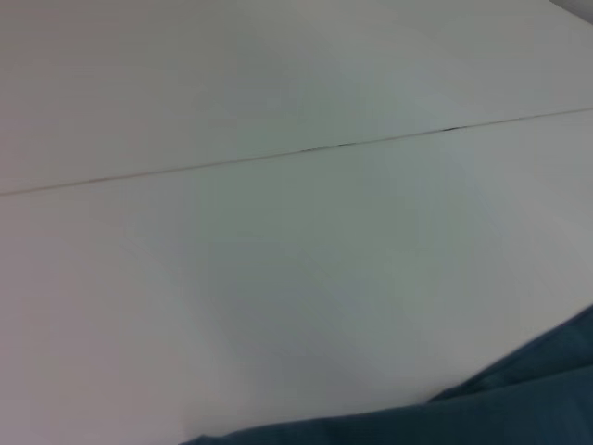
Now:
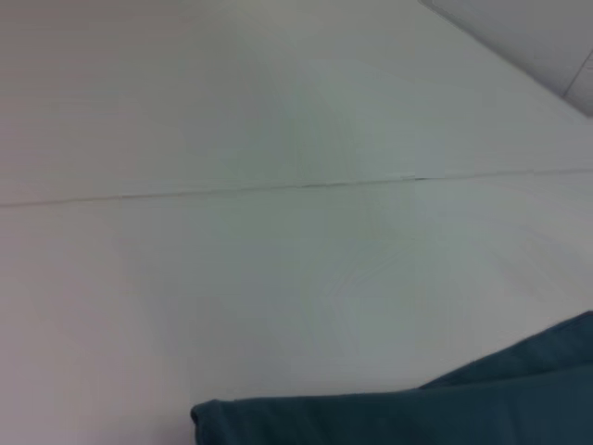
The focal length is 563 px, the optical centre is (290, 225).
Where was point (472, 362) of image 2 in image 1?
[526, 345]
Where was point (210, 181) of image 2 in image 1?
[202, 153]
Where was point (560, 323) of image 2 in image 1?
out of view
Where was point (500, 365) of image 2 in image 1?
[562, 348]
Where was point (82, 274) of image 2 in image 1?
[47, 279]
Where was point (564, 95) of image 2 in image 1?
out of view
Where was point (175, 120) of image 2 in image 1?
[160, 86]
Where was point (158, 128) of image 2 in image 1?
[140, 96]
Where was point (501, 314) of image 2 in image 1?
[556, 282]
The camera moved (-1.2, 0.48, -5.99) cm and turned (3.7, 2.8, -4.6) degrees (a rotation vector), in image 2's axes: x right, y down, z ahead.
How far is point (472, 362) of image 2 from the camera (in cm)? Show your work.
In image 1: (526, 345)
Lens distortion: small
Corrected for the turn = (526, 345) rotated by (-3.7, -2.8, 4.6) degrees = (486, 398)
Shift in y = 398 - 362 = 36 px
Pixels from centre = 398 - 225 = 173 px
Depth = (focal length * move down - pixels from centre * move ahead) / shift = (563 * 0.48 - 173 * (-5.99)) / 36 = (270.24 - (-1036.27)) / 36 = 1306.51 / 36 = 36.3 cm
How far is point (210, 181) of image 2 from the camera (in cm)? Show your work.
In image 1: (202, 153)
Lens distortion: small
Corrected for the turn = (202, 153) rotated by (-3.7, -2.8, 4.6) degrees = (179, 181)
Shift in x = 179 - 210 = -31 px
Pixels from centre = 179 - 290 = -111 px
Depth = (focal length * move right - pixels from centre * move ahead) / shift = (563 * (-1.2) - (-111) * (-5.99)) / (-31) = (-675.6 - 664.89) / (-31) = -1340.49 / (-31) = 43.2 cm
